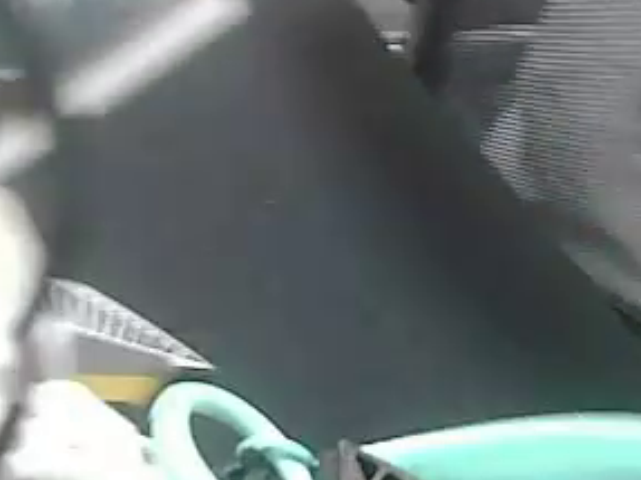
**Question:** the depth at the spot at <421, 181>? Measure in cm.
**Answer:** The spot at <421, 181> sits about 55.9 centimeters away.

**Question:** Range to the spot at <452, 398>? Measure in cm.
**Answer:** Somewhere near 46.0 centimeters.

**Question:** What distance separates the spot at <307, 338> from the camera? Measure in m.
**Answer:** Estimated at 0.454 meters.

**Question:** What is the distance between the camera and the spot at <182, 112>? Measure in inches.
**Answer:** About 20.6 inches from the camera.

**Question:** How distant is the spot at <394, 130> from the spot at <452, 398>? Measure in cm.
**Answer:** Somewhere around 18.2 centimeters.

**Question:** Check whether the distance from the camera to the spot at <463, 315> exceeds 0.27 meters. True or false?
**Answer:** True.

